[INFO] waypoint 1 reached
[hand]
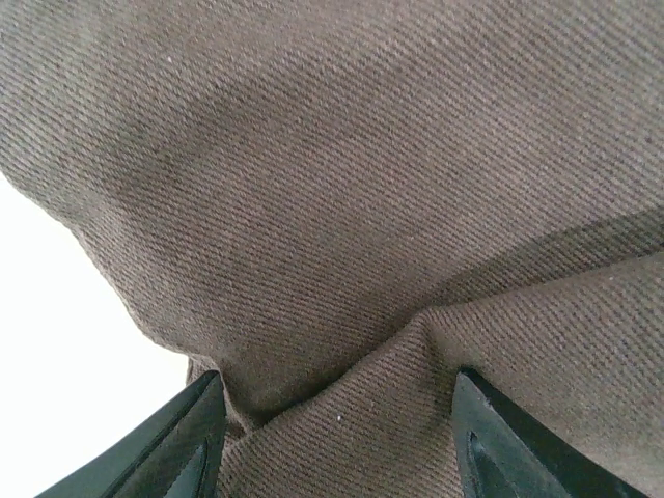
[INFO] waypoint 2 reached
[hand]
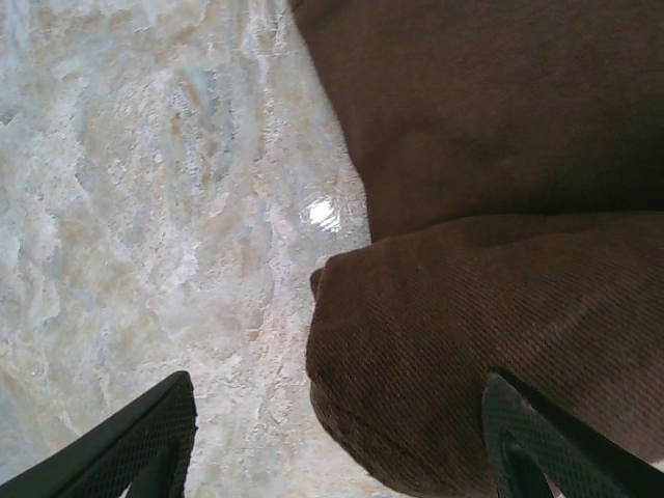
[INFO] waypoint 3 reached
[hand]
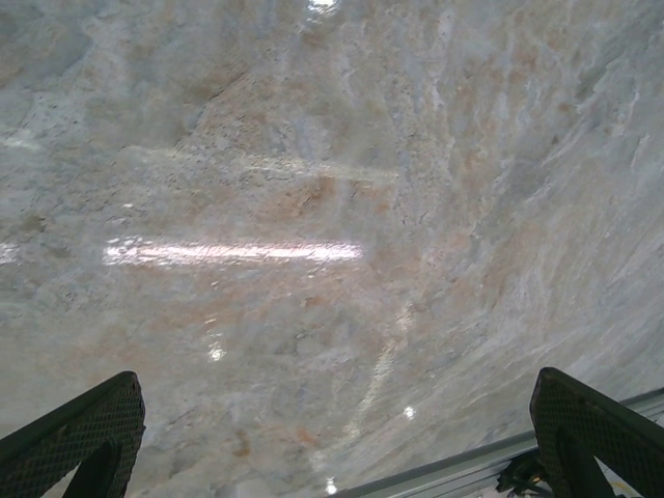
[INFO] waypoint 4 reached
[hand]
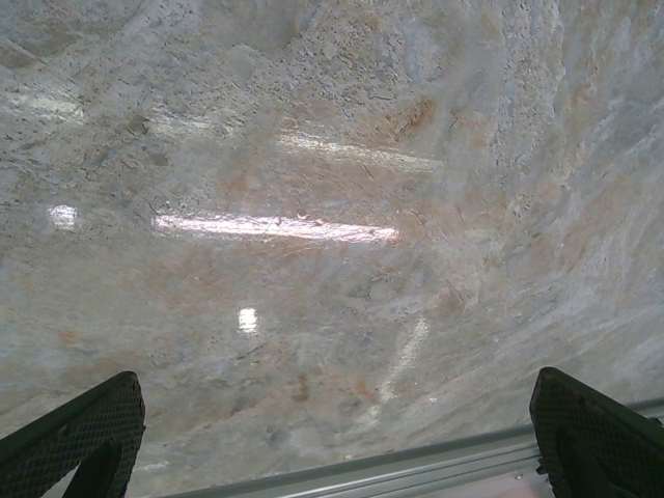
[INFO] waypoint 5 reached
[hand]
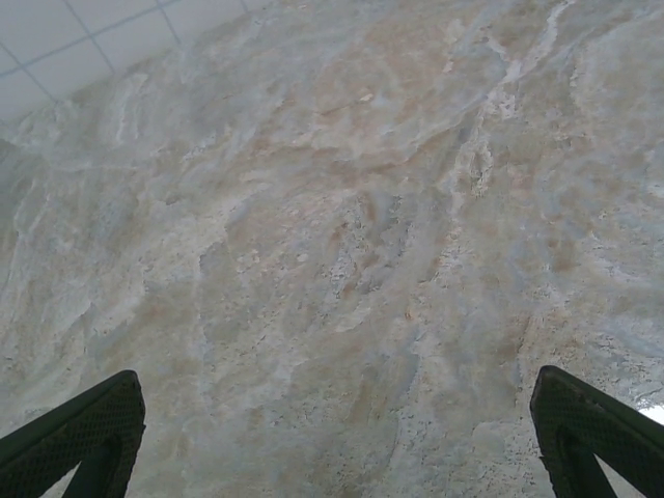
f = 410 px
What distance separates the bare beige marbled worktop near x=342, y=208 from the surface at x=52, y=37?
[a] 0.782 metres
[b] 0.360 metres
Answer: [b] 0.360 metres
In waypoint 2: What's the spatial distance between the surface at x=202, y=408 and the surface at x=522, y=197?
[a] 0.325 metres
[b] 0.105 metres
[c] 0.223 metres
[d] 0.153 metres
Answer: [c] 0.223 metres
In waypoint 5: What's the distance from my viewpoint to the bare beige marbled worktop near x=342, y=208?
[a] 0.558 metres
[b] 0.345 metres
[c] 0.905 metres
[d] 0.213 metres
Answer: [d] 0.213 metres
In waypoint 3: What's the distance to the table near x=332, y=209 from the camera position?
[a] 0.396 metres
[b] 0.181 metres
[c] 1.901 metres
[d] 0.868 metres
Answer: [b] 0.181 metres
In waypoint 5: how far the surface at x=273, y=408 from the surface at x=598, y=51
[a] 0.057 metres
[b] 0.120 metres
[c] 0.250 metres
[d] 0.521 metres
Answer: [c] 0.250 metres
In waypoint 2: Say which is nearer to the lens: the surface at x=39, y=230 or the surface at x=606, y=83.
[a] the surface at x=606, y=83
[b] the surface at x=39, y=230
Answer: [a] the surface at x=606, y=83
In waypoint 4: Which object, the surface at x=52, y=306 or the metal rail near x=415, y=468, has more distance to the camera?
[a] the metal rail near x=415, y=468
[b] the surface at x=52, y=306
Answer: [a] the metal rail near x=415, y=468
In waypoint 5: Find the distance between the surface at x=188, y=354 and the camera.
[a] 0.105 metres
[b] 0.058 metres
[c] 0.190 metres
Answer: [c] 0.190 metres
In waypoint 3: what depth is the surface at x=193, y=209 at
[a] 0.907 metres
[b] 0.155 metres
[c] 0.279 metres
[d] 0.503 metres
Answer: [b] 0.155 metres
